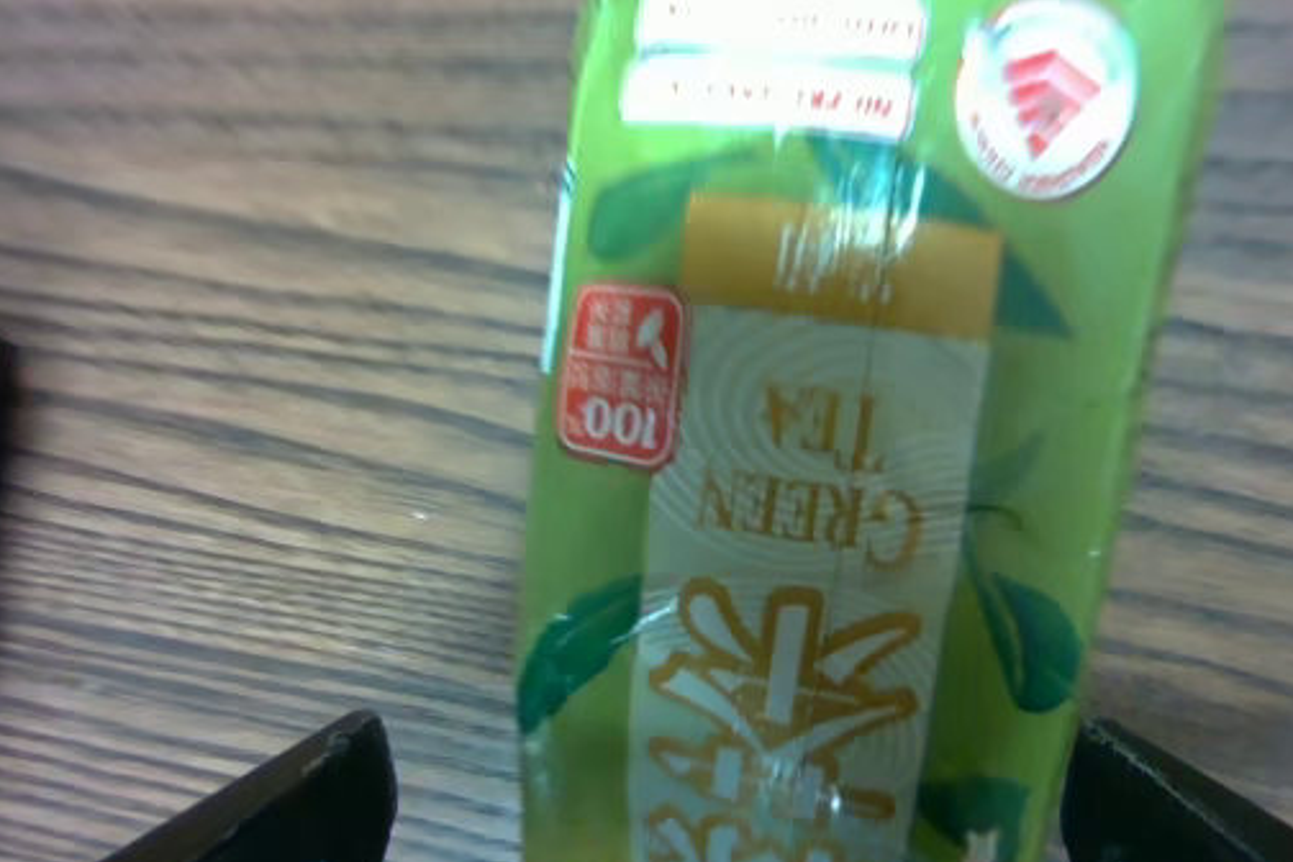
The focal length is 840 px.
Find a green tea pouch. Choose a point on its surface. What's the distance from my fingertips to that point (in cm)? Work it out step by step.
Where the fingertips would meet: at (721, 761), depth: about 9.5 cm
Green tea pouch: at (881, 173), depth: about 6.7 cm
Ahead = object depth - fingertip depth = 6.7 - 9.5 = -2.8 cm
Right of the fingertips: about 1.3 cm
Down from the fingertips: about -5.7 cm
Straight-line distance = sqrt(ahead^2 + right^2 + down^2) = sqrt((-2.8)^2 + 1.3^2 + (-5.7)^2) = 6.5 cm
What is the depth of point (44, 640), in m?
0.13
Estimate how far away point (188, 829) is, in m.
0.07
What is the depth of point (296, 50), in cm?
11.7
